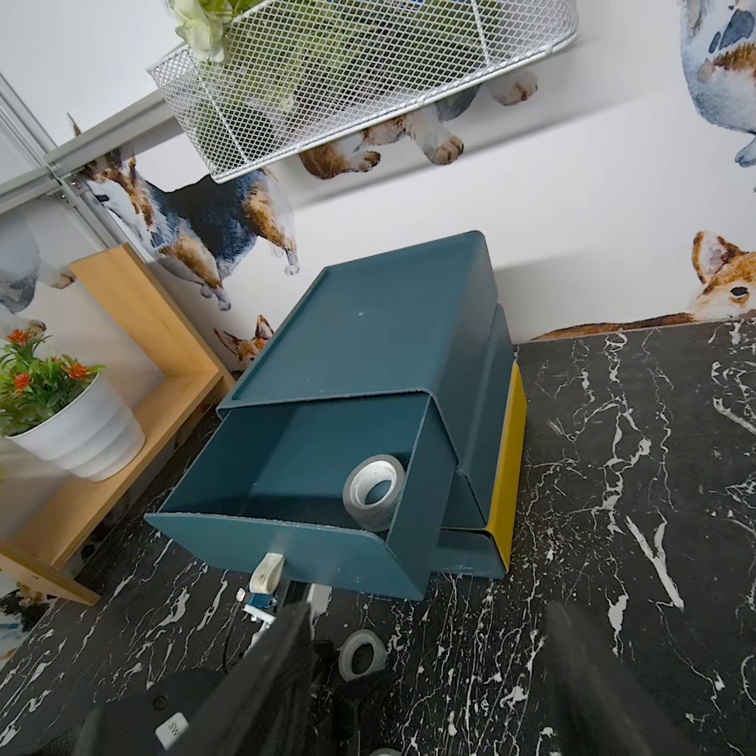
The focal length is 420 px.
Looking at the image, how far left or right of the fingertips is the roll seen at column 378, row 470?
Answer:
left 0.041 meters
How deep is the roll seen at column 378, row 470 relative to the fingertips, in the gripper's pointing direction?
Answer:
approx. 0.194 meters
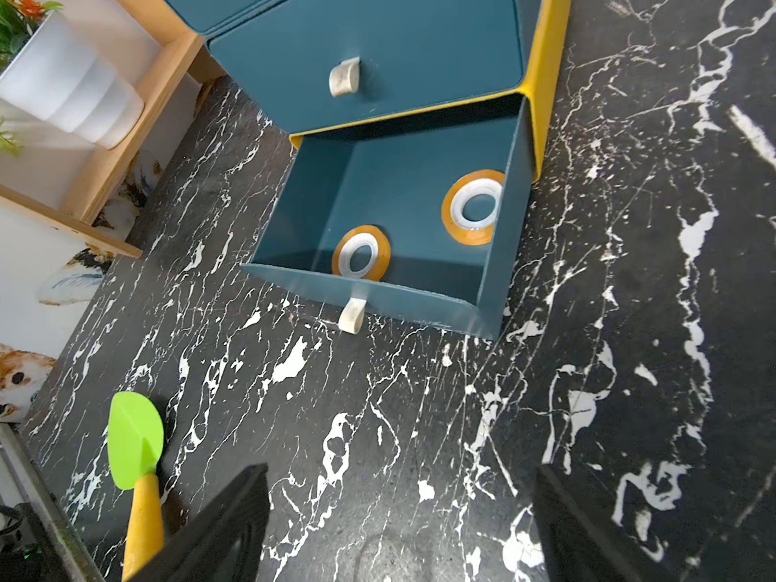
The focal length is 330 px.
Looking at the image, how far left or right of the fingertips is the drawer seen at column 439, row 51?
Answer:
right 0.017 meters
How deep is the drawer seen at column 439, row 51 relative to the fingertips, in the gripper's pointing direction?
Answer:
approx. 0.136 meters
